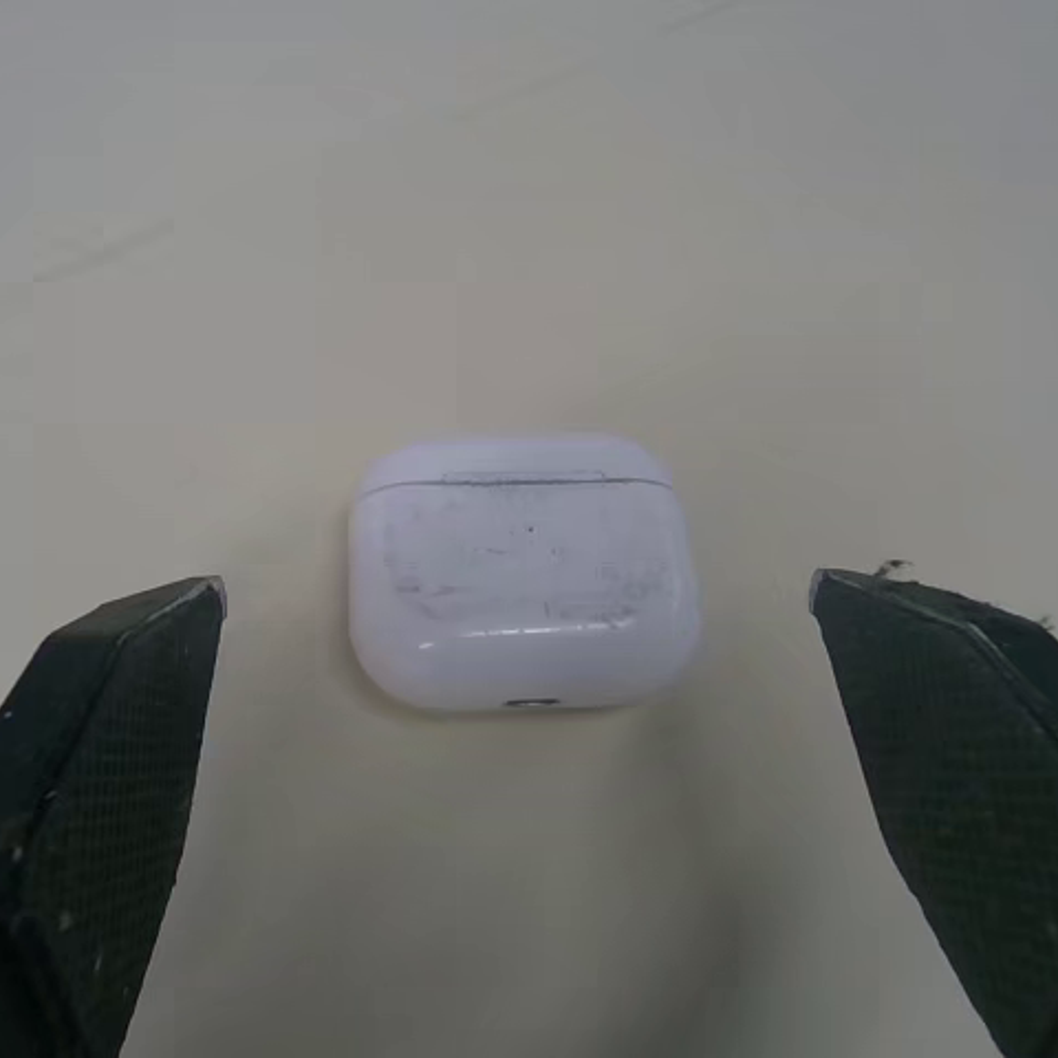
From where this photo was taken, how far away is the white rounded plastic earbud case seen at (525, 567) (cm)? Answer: I'd estimate 12.0 centimeters.
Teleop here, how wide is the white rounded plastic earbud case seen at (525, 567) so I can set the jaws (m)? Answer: 0.049 meters or so.
